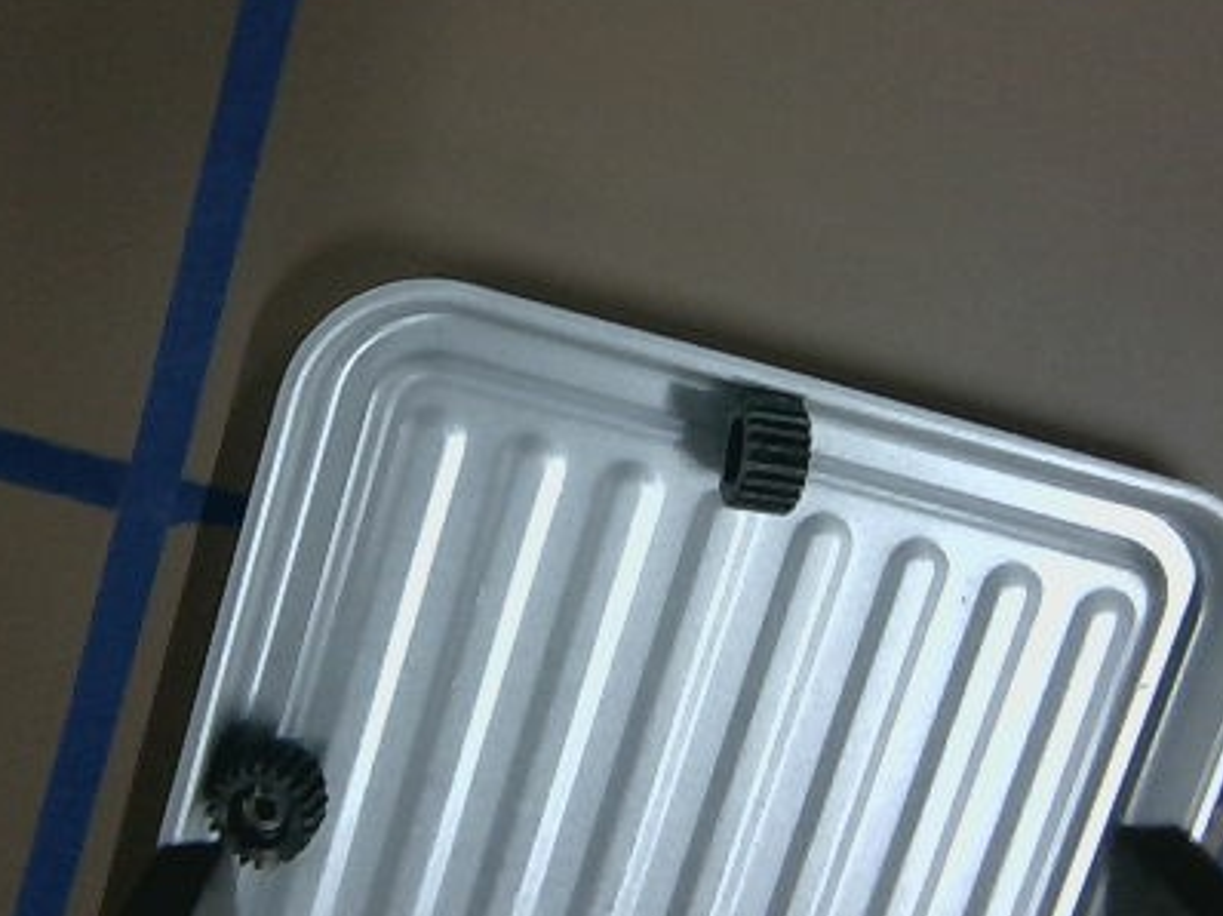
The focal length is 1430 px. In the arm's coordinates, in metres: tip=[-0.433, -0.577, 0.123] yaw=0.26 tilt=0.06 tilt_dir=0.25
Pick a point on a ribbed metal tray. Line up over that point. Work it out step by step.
Ribbed metal tray: at (717, 794)
Going straight down, the gripper lands at: (581, 574)
Error right in the picture ≈ 0.027 m
Error up in the picture ≈ -0.047 m
Picture right, in the arm's axes = (cos(yaw), sin(yaw)) = (cos(0.26), sin(0.26)) = (0.966, 0.257)
Picture up, in the arm's axes = (-sin(yaw), cos(yaw)) = (-0.257, 0.966)
Move = error right × picture right + error up × picture up = 0.027 × (0.966, 0.257) + (-0.047) × (-0.257, 0.966) = (0.038, -0.038) m
Goal = tip + move = (-0.433, -0.577) + (0.038, -0.038) = (-0.395, -0.615) m
Length of the move = √(0.038² + (-0.038)²) = 0.054 m
Lined up before the move (within 0.02 m)? 0.054 ≥ 0.02, so no
